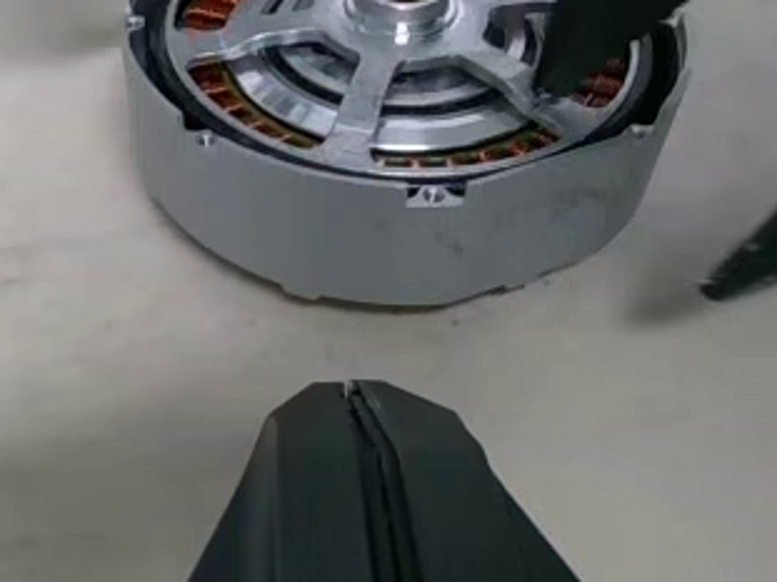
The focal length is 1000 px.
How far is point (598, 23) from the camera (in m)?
0.143
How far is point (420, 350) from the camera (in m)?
0.153
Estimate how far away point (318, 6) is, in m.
0.174
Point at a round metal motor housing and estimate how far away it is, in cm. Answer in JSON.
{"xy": [346, 128], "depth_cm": 15.4}
